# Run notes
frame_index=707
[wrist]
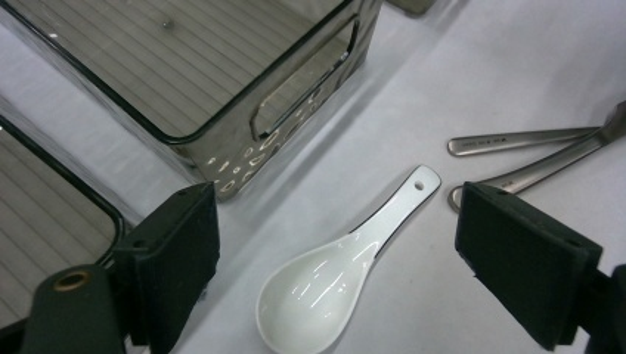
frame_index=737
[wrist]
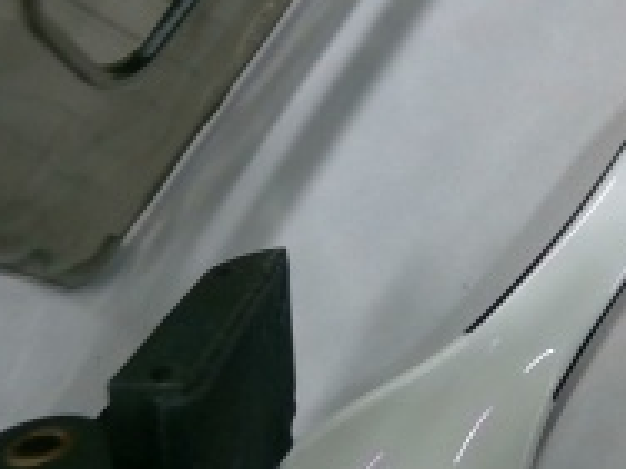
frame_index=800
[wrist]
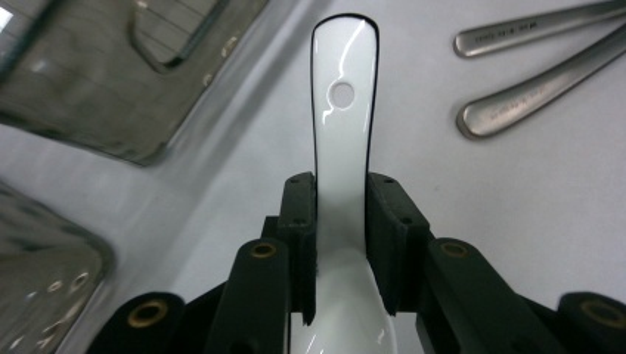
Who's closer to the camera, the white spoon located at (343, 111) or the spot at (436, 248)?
spot at (436, 248)
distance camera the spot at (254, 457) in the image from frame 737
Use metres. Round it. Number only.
0.08
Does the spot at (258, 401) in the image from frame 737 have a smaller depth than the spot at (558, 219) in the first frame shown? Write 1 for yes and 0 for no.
1
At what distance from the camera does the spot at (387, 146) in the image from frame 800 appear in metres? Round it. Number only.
0.14
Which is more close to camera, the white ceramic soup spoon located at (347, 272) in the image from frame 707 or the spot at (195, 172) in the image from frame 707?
spot at (195, 172) in the image from frame 707
